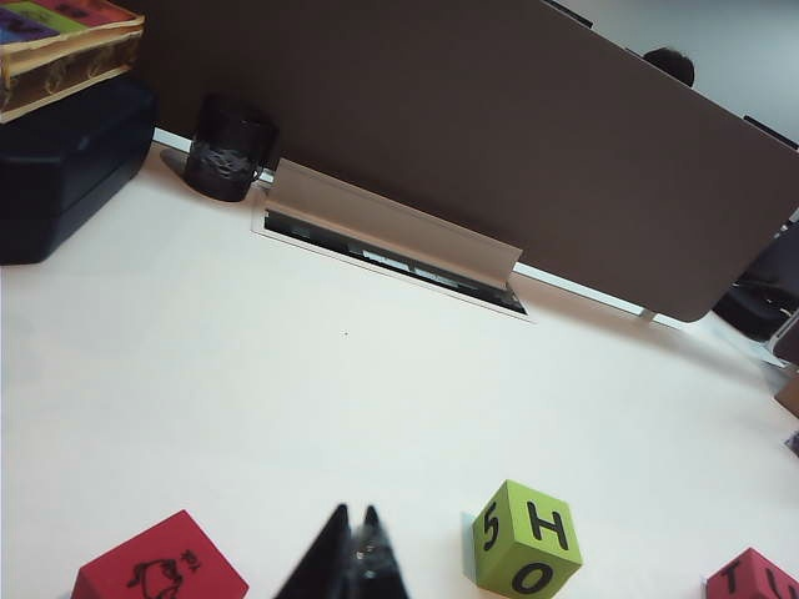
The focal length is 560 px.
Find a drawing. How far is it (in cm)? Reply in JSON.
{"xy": [160, 569], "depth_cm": 24.3}
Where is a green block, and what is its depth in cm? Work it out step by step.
Location: (526, 540)
Edges: (471, 539), (577, 539)
Apparent span = 577 - 471 = 106 px
Real span ≈ 7.3 cm
Distance from the camera = focal length × real span / apparent span = 560 × 7.3 / 106 = 38.6 cm
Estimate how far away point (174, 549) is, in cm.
25.3
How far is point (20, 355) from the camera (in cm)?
36.5
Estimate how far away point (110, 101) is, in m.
0.522
